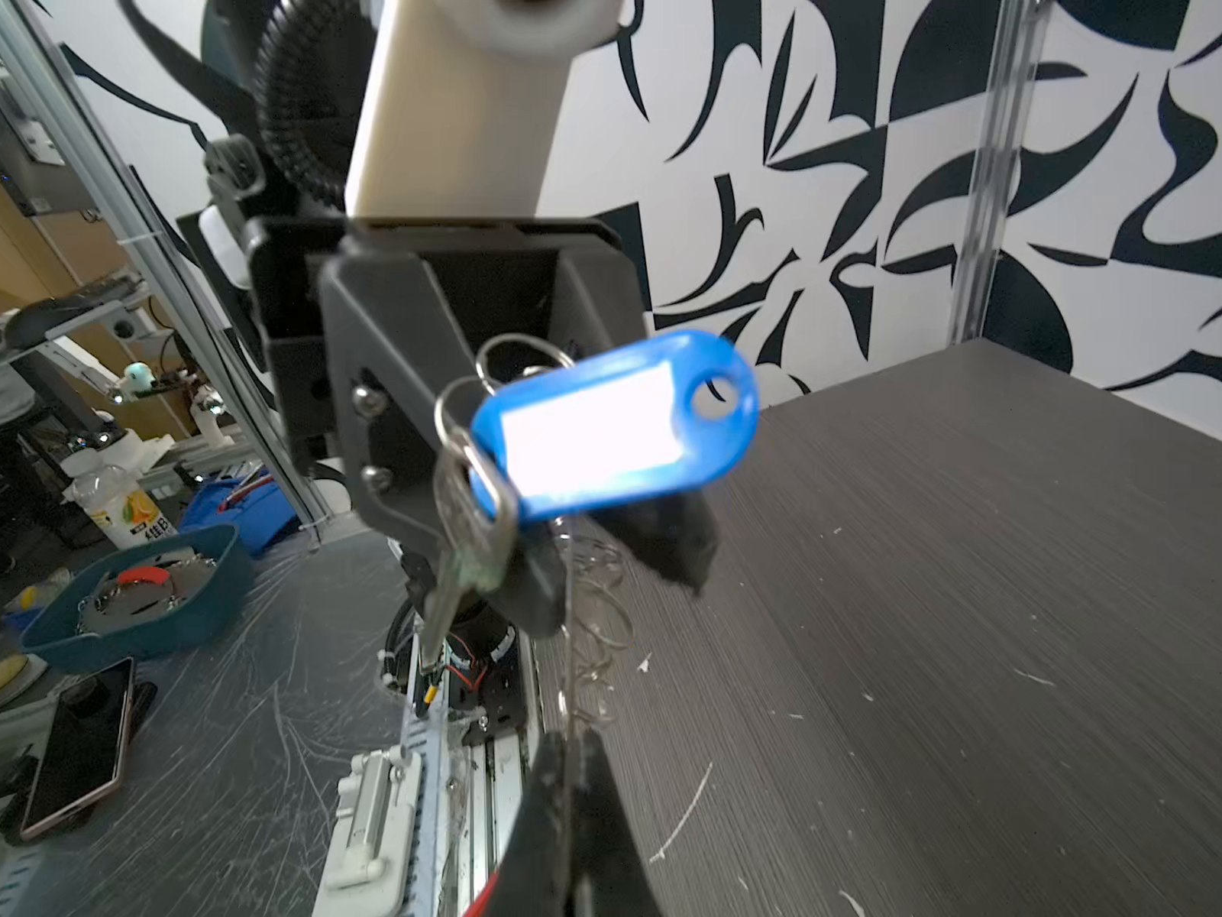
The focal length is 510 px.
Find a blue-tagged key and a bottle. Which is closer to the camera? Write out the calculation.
Blue-tagged key: pixel (596, 434), depth ≈ 7.7 cm
Bottle: pixel (111, 498), depth ≈ 69.6 cm
Depths: 7.7 < 69.6
Closer to the camera: blue-tagged key
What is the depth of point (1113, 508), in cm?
47.7
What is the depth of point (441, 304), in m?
0.108
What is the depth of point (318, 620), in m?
0.611
